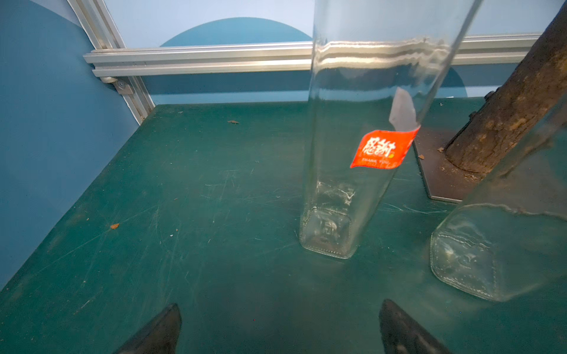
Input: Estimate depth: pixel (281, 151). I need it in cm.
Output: 28.2 cm
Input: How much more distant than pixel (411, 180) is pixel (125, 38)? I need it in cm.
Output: 9.6 cm
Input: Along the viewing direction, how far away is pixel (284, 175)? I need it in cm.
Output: 25.2 cm
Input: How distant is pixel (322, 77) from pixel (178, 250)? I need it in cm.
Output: 18.8 cm
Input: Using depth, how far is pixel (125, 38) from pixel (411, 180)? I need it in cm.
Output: 49.0 cm
